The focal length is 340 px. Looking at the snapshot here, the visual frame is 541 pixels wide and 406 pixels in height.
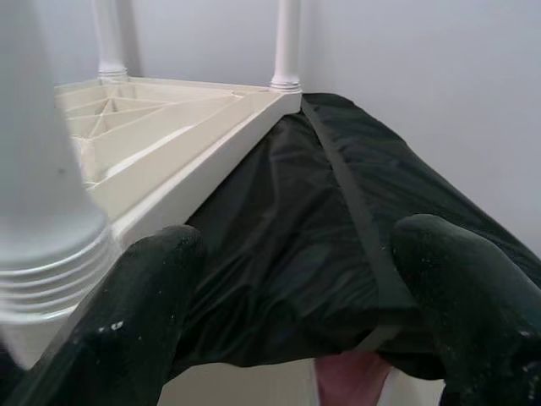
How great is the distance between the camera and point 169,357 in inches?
3.04

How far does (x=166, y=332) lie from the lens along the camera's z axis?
72mm

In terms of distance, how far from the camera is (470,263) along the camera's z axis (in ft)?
0.234

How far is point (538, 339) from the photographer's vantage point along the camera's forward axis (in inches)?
2.21

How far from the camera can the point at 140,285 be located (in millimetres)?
69

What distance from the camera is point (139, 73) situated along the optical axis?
0.705 metres

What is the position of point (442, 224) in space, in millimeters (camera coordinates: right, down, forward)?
(44, 7, 88)

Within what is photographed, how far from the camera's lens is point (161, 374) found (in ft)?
0.240

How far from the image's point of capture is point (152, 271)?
0.237ft

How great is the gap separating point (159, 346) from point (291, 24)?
607 millimetres

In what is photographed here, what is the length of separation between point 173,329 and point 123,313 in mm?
17

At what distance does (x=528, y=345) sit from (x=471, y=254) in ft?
0.068

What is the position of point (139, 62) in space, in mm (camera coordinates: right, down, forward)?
(-267, -279, 697)

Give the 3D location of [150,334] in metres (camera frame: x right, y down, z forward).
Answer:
(-0.023, 0.027, 0.067)

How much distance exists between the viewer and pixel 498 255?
7.2cm
